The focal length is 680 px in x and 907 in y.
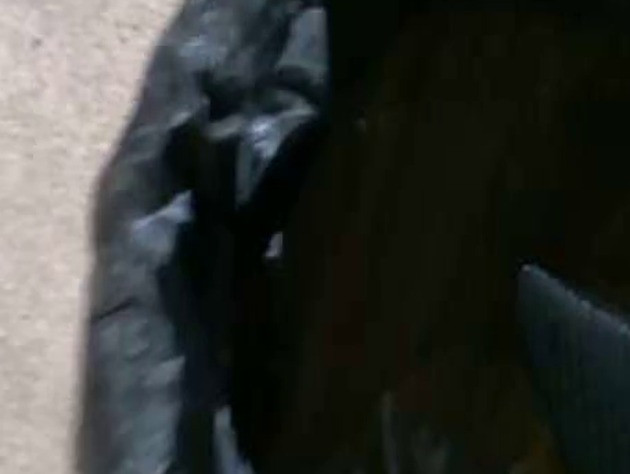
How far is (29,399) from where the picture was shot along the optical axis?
407 millimetres

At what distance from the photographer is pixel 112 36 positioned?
542 millimetres

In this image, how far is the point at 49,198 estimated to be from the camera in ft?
1.547

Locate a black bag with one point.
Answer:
[186, 247]

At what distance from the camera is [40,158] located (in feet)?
1.590

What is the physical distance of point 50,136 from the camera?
1.621 ft

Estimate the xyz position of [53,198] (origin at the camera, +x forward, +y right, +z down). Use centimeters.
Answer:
(47.2, -19.0, -2.1)

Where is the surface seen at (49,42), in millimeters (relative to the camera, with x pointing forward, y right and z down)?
(533, -216, -120)

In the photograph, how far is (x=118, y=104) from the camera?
51.5cm

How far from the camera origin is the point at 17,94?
1.662 feet

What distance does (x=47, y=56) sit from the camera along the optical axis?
52.6 centimetres
